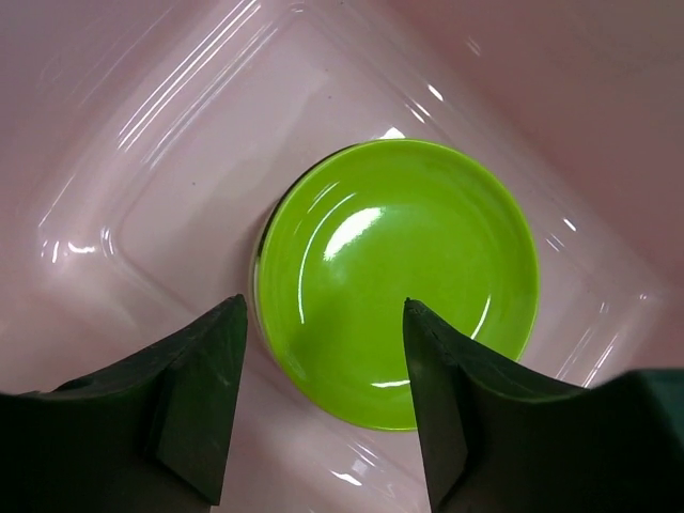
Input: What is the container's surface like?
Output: It is smooth and shiny, with bright streaks of reflected light along its edges and corners.
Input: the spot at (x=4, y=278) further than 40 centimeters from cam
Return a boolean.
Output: false
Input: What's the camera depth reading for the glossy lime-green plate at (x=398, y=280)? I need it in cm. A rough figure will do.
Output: Maybe 22 centimeters.
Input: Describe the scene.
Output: A round, bright green plate lies at the bottom of a pale pink, smooth-walled container, seen from above. Two dark gripper fingers reach in from the bottom of the view, with one overlapping the plate's lower right part.
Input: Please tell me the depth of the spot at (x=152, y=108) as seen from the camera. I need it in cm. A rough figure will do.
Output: Roughly 25 centimeters.
